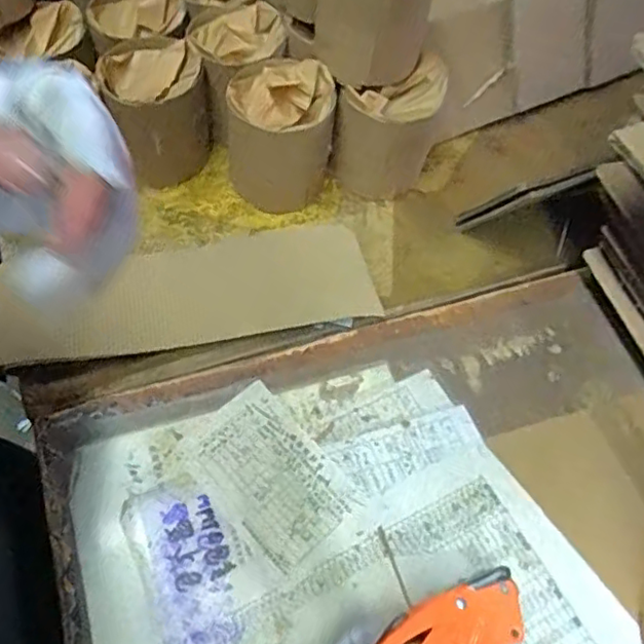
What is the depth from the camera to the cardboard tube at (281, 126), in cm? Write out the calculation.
Edges: (281, 58), (281, 213)
Physical span parallel to the image plane ≈ 16.3 cm
Apparent span = 213 − 58 = 155 px
Focal length ≈ 630 px
Depth = focal length × physical span / apparent span = 630 × 16.3 / 155 = 66.3 cm
